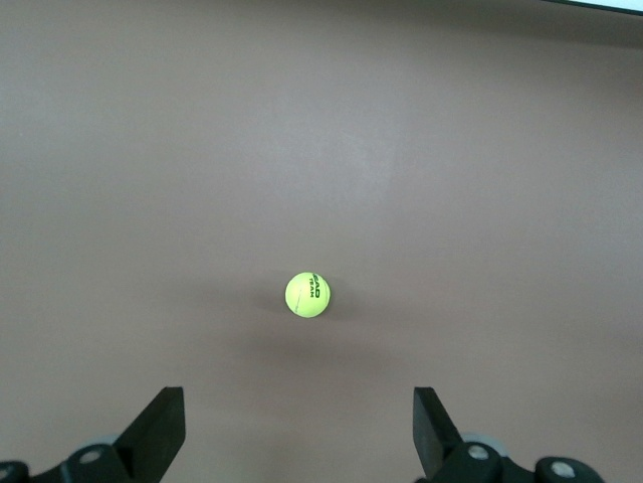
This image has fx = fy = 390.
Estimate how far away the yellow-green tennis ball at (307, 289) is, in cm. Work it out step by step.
Physical size ~ 6.5 cm
Opposite edges: (307, 272), (307, 317)
Apparent size = 317 - 272 = 45 px
Distance from the camera = focal length * physical size / apparent size = 390 * 6.5 / 45 = 56.3 cm
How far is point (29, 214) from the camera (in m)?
0.605
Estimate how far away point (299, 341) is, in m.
0.619
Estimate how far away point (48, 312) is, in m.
0.619
